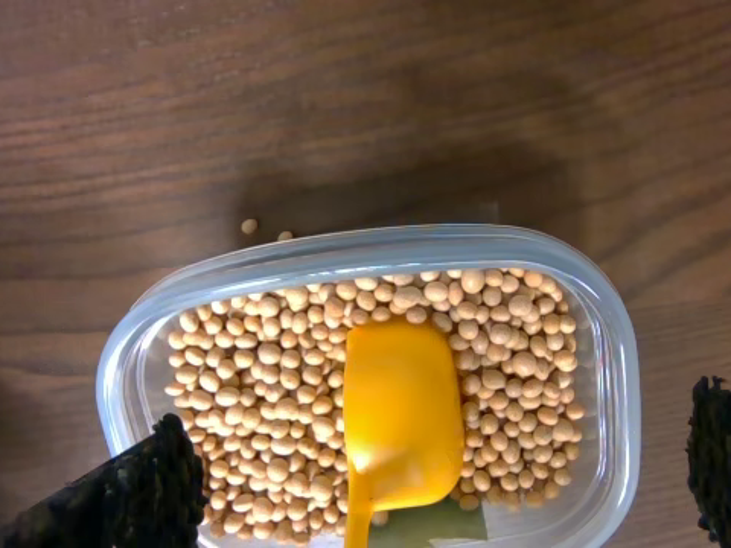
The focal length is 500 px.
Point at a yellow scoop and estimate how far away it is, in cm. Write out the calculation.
Position in the image: (399, 411)
Opposite edges: (402, 318), (404, 507)
Apparent size = √((404 - 402)² + (507 - 318)²) = 189 px
True size ≈ 6.2 cm
Distance = focal length × true size / apparent size = 500 × 6.2 / 189 = 16.4 cm
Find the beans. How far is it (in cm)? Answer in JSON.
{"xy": [232, 401], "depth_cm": 16.5}
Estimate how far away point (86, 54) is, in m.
0.189
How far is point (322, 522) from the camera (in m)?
0.174
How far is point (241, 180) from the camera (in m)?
0.202
